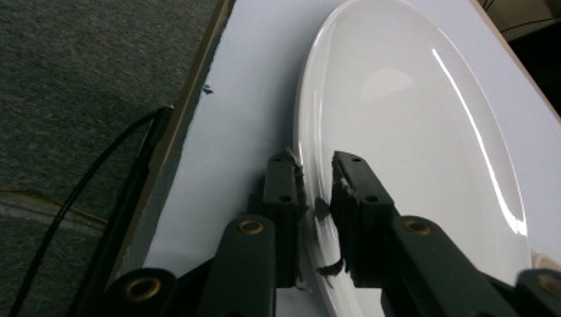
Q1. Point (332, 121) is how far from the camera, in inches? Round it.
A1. 5in

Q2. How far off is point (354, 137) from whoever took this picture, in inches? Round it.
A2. 5in

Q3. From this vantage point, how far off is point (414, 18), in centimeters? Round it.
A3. 19cm

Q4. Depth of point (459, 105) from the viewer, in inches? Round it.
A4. 9in

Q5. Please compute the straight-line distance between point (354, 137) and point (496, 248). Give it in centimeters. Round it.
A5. 16cm

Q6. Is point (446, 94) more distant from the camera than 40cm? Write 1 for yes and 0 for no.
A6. 0

